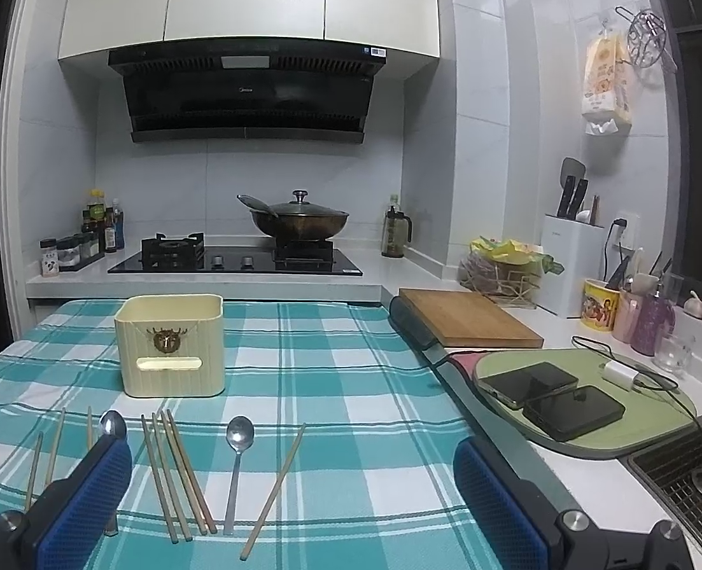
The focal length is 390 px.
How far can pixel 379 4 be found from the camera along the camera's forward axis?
1.04 m

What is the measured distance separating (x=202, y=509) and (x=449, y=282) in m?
0.96

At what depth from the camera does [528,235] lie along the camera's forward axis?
41.04 inches

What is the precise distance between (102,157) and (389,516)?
1596 millimetres

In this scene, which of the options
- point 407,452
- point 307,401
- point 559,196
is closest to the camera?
point 407,452

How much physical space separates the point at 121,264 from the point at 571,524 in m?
1.24

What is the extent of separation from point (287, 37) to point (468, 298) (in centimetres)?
91.1

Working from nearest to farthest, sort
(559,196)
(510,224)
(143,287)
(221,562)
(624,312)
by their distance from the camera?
1. (221,562)
2. (624,312)
3. (143,287)
4. (559,196)
5. (510,224)

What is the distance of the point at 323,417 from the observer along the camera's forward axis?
51.7 centimetres

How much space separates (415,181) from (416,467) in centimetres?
116.4

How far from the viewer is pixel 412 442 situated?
1.559 feet

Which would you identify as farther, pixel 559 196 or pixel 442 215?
pixel 442 215

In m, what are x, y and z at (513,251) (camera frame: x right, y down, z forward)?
(0.414, -0.090, 0.933)

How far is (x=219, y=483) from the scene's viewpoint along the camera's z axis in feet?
1.20

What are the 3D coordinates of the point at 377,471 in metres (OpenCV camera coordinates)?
(0.036, 0.214, 0.417)

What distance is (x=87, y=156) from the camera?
3.932 ft

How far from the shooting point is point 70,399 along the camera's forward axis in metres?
0.46

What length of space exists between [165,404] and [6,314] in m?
0.75

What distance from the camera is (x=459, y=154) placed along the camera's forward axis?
1089 mm

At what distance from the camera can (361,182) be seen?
1.54m

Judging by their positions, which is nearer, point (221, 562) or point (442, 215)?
point (221, 562)

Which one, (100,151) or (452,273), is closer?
(452,273)

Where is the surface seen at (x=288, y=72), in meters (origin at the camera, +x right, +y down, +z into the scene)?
(-0.187, -0.740, 1.197)
